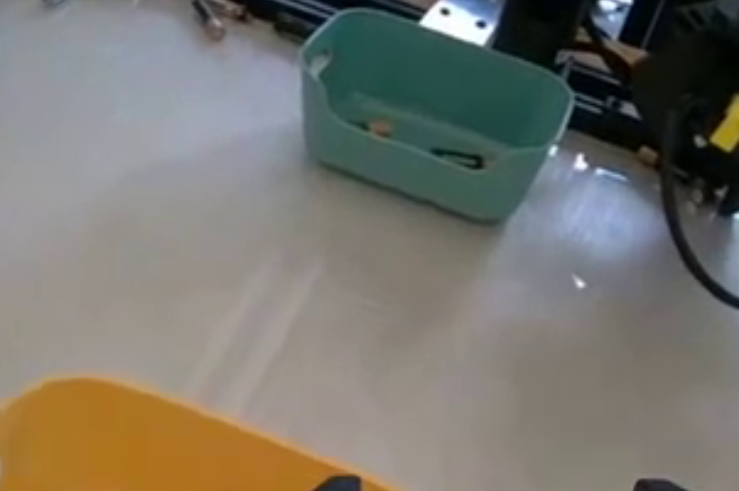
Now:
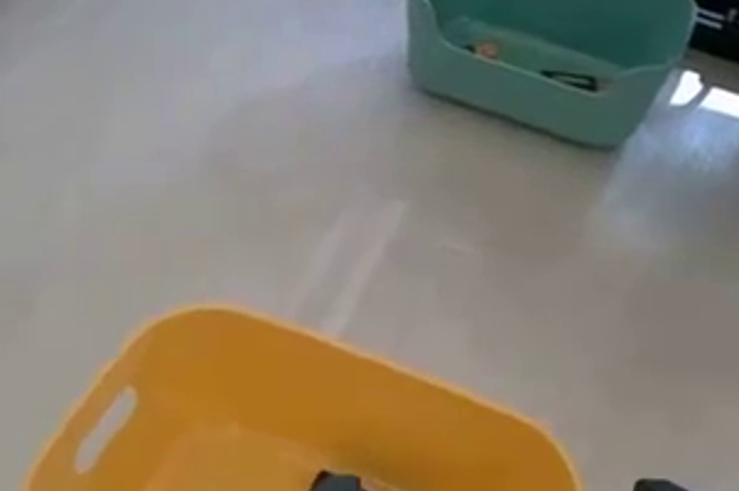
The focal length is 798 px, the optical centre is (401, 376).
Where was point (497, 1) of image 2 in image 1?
[391, 80]
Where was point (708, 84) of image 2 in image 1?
[588, 164]
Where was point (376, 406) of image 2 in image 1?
[249, 476]
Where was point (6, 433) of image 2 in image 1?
out of view
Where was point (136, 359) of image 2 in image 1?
[2, 430]
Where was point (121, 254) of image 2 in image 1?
[2, 318]
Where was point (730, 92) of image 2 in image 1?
[609, 173]
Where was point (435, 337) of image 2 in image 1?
[318, 405]
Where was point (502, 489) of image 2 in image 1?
out of view
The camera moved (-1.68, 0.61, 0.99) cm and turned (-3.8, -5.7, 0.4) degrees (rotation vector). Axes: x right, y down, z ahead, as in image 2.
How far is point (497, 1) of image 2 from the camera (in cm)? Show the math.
In image 1: (391, 80)
Lens distortion: small
Without the rotation = (391, 80) rotated by (3.8, 5.7, -0.4) degrees = (469, 17)
Shift in x = 469 - 497 = -28 px
Pixels from centre = 469 - 401 = 68 px
Depth = (focal length * move right - pixels from centre * move ahead) / shift = (798 * (-1.68) - 68 * 0.99) / (-28) = (-1340.64 - 67.32) / (-28) = -1407.96 / (-28) = 50.3 cm
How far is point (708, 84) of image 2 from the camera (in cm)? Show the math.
In image 1: (588, 164)
Lens distortion: small
Without the rotation = (588, 164) rotated by (3.8, 5.7, -0.4) degrees = (677, 97)
Shift in x = 677 - 708 = -31 px
Pixels from centre = 677 - 401 = 276 px
Depth = (focal length * move right - pixels from centre * move ahead) / shift = (798 * (-1.68) - 276 * 0.99) / (-31) = (-1340.64 - 273.24) / (-31) = -1613.88 / (-31) = 52.1 cm
